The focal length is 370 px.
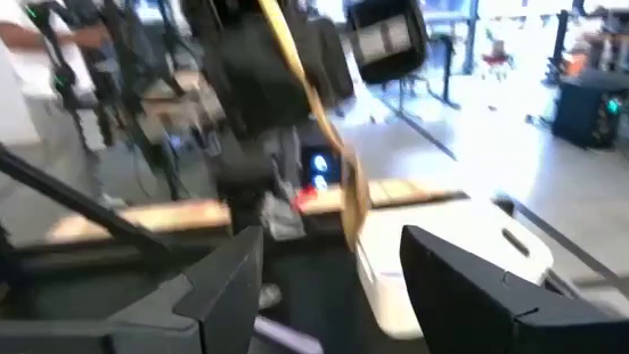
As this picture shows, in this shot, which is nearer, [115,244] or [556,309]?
[556,309]

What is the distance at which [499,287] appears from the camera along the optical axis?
70 mm

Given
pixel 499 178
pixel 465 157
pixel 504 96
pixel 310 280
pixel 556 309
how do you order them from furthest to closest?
1. pixel 504 96
2. pixel 465 157
3. pixel 499 178
4. pixel 310 280
5. pixel 556 309

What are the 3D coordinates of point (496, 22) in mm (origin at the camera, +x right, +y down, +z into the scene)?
(1973, -1682, 4064)

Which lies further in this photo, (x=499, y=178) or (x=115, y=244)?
(x=499, y=178)

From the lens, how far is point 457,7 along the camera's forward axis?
4.049 metres

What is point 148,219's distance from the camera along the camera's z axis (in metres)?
0.669

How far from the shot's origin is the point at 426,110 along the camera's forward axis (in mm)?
4321

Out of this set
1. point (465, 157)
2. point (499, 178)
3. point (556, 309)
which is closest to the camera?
point (556, 309)

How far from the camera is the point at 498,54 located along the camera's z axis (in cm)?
417.1

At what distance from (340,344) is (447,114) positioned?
412.4 centimetres

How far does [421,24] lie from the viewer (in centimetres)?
22.5

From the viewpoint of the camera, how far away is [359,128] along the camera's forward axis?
3.974 metres

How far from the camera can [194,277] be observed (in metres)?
0.071

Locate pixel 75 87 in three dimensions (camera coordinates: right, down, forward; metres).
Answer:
(-1.081, -0.408, 1.643)

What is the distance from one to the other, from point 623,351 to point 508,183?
2860 millimetres

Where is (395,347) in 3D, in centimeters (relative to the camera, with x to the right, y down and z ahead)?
(8.8, 18.5, 39.9)

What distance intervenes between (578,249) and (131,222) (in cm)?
210.7

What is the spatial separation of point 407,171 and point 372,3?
108.09 inches

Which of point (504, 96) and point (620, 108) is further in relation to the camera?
point (504, 96)

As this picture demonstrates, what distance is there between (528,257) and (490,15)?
4.381m

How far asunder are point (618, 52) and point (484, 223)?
11.979ft

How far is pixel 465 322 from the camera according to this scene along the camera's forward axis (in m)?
0.075
